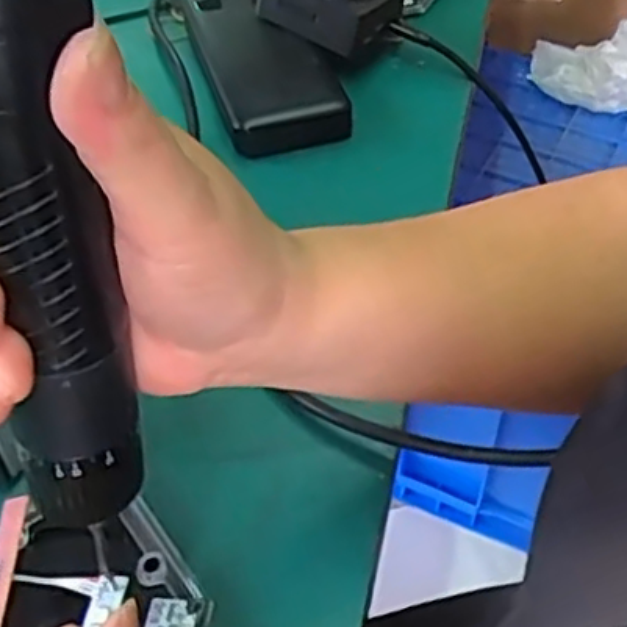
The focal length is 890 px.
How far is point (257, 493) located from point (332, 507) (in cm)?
3.2

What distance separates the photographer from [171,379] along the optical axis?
280 millimetres

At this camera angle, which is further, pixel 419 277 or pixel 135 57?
pixel 135 57

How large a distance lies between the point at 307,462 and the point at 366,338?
0.122 meters

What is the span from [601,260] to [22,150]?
0.208 metres

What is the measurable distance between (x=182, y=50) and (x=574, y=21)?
3.471ft

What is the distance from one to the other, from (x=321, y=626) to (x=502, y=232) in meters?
0.166

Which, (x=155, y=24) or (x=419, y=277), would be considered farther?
(x=155, y=24)

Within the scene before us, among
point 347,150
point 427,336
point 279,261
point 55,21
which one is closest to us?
point 55,21

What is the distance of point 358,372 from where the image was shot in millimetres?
302

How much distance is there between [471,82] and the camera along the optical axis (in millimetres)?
587

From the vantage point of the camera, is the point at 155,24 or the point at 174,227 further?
the point at 155,24

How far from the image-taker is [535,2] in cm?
140.4

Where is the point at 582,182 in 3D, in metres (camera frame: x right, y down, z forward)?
(0.111, -0.054, 0.353)

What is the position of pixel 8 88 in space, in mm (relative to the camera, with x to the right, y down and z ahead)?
(-64, -48, 194)

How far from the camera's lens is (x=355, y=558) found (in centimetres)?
37.3

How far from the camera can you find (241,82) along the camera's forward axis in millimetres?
549

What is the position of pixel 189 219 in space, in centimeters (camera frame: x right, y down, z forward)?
(-3.0, -2.4, 22.7)

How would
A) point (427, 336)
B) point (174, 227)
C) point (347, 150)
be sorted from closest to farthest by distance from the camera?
point (174, 227), point (427, 336), point (347, 150)

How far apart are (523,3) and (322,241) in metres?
1.267

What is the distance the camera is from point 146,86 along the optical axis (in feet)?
2.074

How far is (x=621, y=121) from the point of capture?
3.854 ft

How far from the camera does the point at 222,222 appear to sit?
0.239 metres
